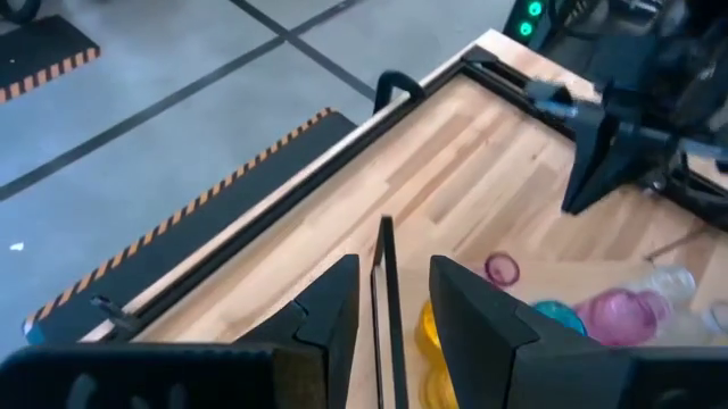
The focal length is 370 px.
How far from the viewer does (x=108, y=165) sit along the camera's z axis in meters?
1.626

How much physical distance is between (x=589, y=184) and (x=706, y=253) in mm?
478

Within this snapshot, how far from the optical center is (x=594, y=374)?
0.043 m

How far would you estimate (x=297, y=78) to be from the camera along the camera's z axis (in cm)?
199.9

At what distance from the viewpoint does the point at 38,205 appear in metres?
1.503

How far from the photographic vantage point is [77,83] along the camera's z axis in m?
1.865

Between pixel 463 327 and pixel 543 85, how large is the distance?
32.6 centimetres

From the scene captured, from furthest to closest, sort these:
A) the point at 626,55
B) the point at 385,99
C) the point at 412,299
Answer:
1. the point at 385,99
2. the point at 412,299
3. the point at 626,55

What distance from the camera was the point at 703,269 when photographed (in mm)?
576

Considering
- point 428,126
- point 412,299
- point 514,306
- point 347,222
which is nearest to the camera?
point 514,306

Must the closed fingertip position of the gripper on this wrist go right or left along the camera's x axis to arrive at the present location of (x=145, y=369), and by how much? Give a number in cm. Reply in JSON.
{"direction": "left", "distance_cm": 3.1}

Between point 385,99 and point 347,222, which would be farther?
point 385,99

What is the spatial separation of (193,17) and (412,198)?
2.256 m

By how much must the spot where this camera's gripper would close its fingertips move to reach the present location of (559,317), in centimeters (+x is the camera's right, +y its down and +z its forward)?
(19.4, 9.7, 27.7)

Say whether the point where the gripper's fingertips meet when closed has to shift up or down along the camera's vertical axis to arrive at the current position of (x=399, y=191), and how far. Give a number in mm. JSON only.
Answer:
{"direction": "up", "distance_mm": 47}

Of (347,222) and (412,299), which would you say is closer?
(412,299)

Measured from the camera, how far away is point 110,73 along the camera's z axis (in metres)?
1.921

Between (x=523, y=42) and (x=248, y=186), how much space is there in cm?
171.4

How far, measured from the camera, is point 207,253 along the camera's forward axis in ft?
1.710

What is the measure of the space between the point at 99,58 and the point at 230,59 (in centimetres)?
69.0

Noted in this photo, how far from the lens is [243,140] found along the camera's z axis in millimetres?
1756

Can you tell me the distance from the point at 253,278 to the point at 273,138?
135.6 centimetres

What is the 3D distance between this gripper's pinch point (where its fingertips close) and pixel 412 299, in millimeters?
383

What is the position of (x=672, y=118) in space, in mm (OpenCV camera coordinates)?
(223, -65, 265)

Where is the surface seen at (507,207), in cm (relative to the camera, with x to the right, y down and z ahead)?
(23.6, -0.1, 61.5)

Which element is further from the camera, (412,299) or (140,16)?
(140,16)

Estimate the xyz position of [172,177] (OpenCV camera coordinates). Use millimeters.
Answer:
(-856, -133, 1617)
